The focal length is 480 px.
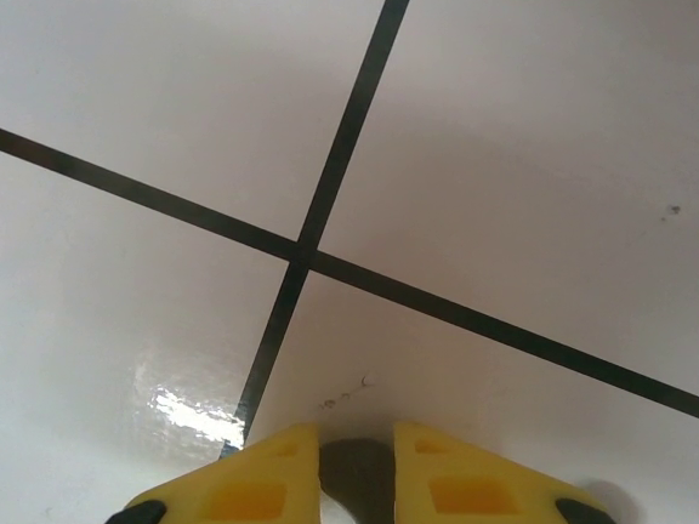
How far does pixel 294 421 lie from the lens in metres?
0.093

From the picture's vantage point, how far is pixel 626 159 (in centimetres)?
8.3

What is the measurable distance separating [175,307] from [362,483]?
0.165 ft

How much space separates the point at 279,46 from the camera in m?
0.082

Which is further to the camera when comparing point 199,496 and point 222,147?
point 222,147

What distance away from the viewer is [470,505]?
0.233ft

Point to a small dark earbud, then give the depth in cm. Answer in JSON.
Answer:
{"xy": [363, 473], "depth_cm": 9.4}

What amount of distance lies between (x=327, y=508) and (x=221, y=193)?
0.065 metres

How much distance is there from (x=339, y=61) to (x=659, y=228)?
0.063 meters

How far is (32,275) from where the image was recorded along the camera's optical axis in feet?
0.296

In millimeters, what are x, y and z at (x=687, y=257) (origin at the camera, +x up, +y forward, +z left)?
(1, 85, -60)

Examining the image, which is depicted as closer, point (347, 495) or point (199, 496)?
point (199, 496)

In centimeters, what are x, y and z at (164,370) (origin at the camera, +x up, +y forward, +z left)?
(-2.1, 9.2, 3.6)

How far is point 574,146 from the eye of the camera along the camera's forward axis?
0.083m

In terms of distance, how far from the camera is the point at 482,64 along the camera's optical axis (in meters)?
0.082

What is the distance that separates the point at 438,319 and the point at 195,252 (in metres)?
0.047

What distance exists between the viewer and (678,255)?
8.5 centimetres
